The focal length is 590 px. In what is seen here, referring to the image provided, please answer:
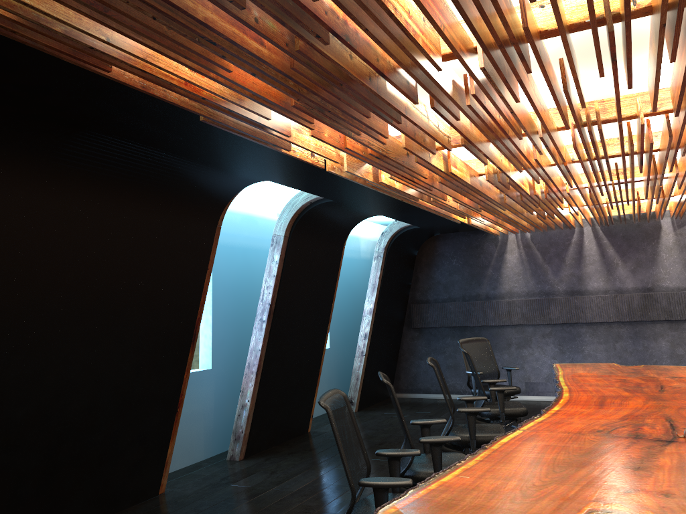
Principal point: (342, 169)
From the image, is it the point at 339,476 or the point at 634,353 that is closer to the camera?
the point at 339,476

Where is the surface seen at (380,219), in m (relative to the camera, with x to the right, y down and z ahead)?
(0.82, 1.08, 12.65)

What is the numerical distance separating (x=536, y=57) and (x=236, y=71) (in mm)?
1539

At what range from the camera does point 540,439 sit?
3932mm

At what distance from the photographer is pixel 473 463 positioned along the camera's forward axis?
3426 millimetres

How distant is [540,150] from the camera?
483 cm

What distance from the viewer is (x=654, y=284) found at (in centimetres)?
981

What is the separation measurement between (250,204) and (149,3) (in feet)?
22.3

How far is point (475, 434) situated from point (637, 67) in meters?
3.47

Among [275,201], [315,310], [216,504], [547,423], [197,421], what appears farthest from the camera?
[275,201]

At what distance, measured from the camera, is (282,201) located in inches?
383

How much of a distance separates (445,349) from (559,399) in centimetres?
581

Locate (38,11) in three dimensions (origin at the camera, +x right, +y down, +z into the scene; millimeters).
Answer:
(-1193, -617, 2303)

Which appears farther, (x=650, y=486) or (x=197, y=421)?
(x=197, y=421)

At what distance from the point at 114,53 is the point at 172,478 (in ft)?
18.0

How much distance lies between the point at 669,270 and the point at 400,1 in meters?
9.18

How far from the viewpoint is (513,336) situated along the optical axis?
10634 millimetres

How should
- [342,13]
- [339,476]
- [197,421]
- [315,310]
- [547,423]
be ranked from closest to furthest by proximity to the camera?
1. [342,13]
2. [547,423]
3. [339,476]
4. [197,421]
5. [315,310]

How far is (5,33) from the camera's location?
2.44 meters

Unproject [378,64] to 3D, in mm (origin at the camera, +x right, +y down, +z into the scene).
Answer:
(185, -539, 3033)

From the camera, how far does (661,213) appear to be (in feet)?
31.0

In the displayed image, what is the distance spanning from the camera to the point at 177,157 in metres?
4.97

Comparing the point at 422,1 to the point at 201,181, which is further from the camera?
the point at 201,181
